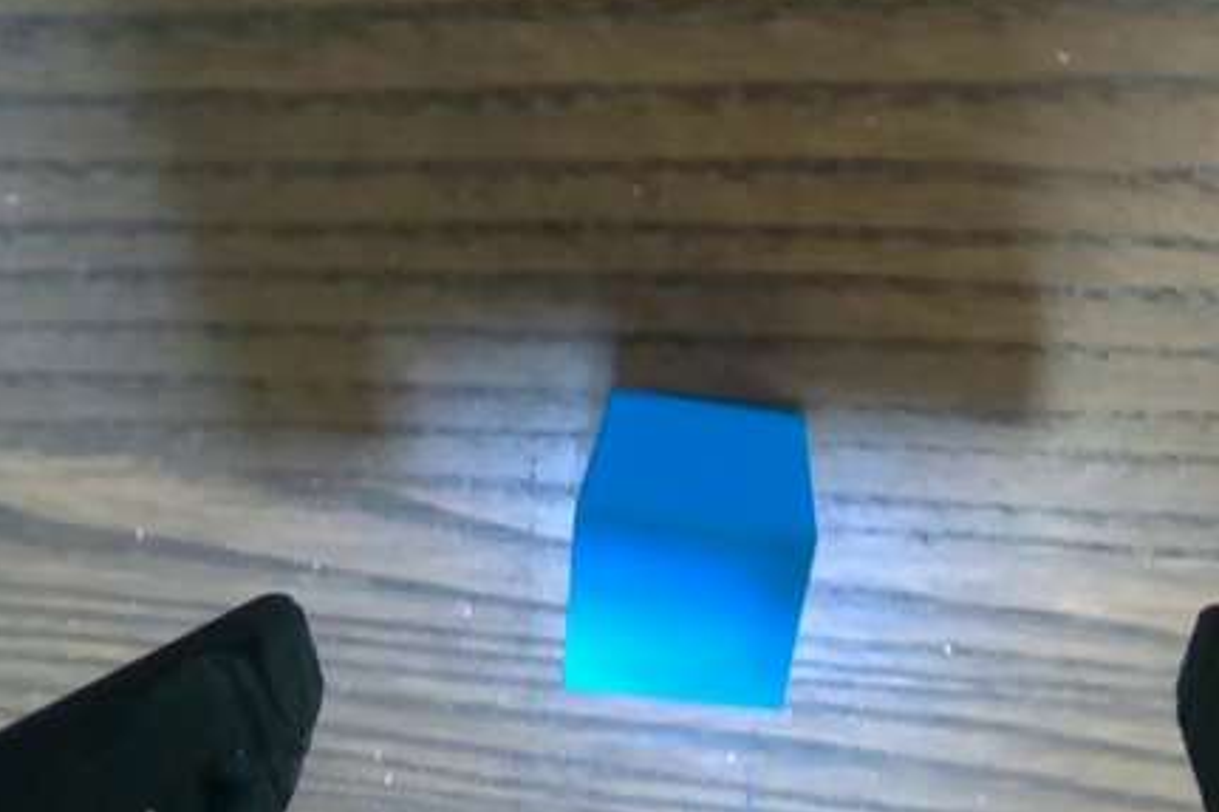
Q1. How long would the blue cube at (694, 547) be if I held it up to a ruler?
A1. 3.6 cm

